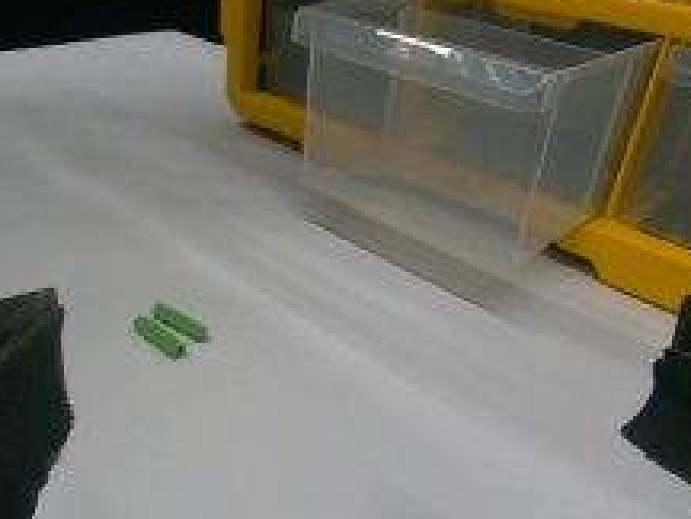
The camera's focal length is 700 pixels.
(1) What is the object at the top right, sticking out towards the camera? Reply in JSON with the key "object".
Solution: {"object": "open clear plastic drawer"}
(2) Please determine how far apart the drawer at 446,110 and the point at 388,485 are. (in mm) Digits only.
Solution: 141
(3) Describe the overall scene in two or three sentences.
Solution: Two small green pieces lie side by side on a white surface. Behind them is a yellow-framed storage unit with a clear plastic drawer pulled open. Dark gripper fingers show at the left and right edges of the view.
(4) Which has more distance from the camera: the point at 126,81 or the drawer at 446,110?
Solution: point at 126,81
(5) What's the distance from my viewpoint to the point at 231,472, in mm? Digits only.
Solution: 204
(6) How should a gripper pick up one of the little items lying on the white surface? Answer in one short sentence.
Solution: Grip it gently across its narrow sides, taking care not to knock the one beside it.
(7) Tell me the distance from the viewpoint to the point at 401,264. (in mm) Digits only.
Solution: 328
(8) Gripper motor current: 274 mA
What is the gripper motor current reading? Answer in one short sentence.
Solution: The gripper motor current is 274 mA.
